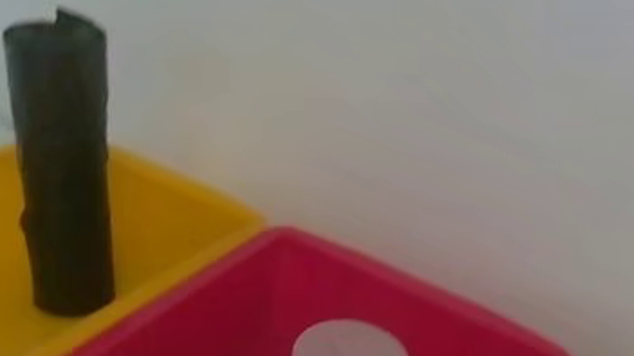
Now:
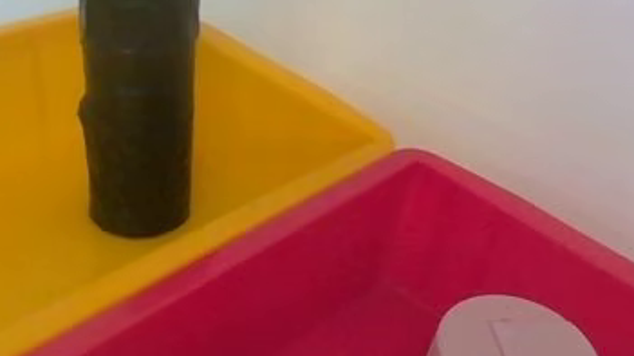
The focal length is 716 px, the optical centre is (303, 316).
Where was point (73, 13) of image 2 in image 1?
[10, 149]
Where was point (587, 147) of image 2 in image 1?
[413, 211]
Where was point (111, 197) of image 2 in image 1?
[49, 286]
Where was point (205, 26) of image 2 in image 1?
[114, 151]
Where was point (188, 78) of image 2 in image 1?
[103, 191]
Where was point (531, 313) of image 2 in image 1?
[358, 330]
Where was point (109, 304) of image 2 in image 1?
out of view
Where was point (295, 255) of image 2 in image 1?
[194, 312]
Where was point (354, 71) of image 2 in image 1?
[237, 170]
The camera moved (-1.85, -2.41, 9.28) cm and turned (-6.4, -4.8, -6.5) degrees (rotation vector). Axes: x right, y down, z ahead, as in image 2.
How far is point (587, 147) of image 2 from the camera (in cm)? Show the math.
Same point in image 1: (413, 211)
Lens distortion: small
With the camera's turn undone = (413, 211) rotated by (6.4, 4.8, 6.5) degrees = (495, 142)
Disparity in x = 495 - 587 = -92 px
Pixels from centre = 495 - 303 = 192 px
Depth = (focal length · move right - pixels from centre · move ahead) / disparity = (716 · (-1.85) - 192 · 9.28) / (-92) = (-1324.6 - 1781.76) / (-92) = -3106.36 / (-92) = 33.8 cm
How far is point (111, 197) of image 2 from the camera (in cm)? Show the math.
Same point in image 1: (49, 286)
Lens distortion: small
With the camera's turn undone = (49, 286) rotated by (6.4, 4.8, 6.5) degrees = (121, 182)
Disparity in y = 182 - 197 = -15 px
Pixels from centre = 182 - 316 = -134 px
Depth = (focal length · move down - pixels from centre · move ahead) / disparity = (716 · (-2.41) - (-134) · 9.28) / (-15) = (-1725.56 - (-1243.52)) / (-15) = -482.04 / (-15) = 32.1 cm
